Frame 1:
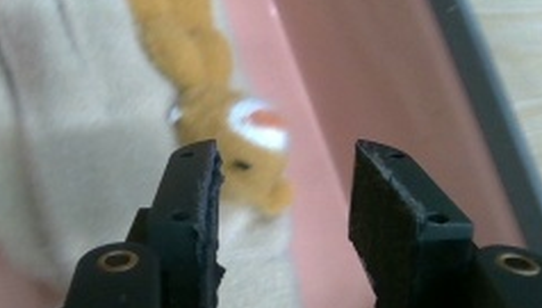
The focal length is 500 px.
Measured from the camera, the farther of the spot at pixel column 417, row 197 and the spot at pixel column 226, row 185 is the spot at pixel column 226, row 185.
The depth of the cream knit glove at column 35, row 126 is 13.9 cm.
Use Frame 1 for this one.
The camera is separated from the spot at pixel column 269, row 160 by 15.9 cm.
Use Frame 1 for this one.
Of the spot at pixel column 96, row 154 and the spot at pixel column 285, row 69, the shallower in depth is the spot at pixel column 96, row 154.
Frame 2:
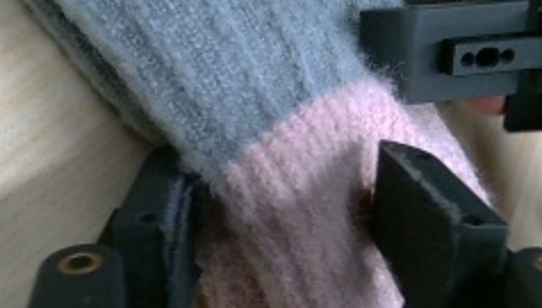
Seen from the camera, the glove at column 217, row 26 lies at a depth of 10.2 cm.
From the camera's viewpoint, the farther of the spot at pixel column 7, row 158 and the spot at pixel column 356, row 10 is the spot at pixel column 356, row 10.
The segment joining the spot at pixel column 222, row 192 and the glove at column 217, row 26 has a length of 3.7 cm.
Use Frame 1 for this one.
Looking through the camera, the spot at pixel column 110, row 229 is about 13.5 cm away.
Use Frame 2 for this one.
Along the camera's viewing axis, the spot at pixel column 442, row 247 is 7.2 cm out.
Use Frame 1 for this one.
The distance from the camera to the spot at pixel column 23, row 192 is 13.9 cm.
